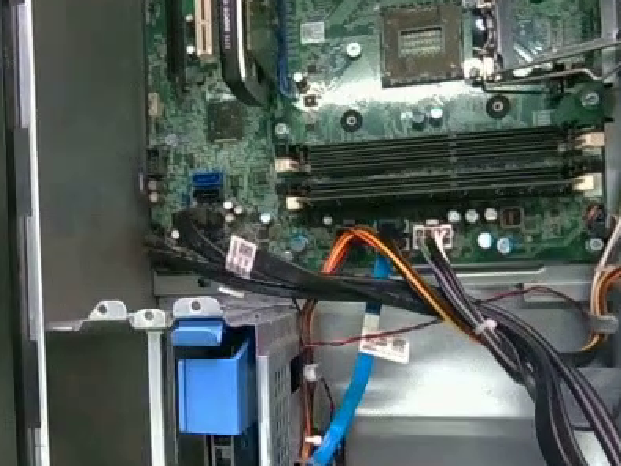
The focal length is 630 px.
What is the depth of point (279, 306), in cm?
30.2
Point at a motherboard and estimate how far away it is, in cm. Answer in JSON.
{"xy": [345, 71], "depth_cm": 34.1}
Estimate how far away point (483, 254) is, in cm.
32.2
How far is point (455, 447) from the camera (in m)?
0.35
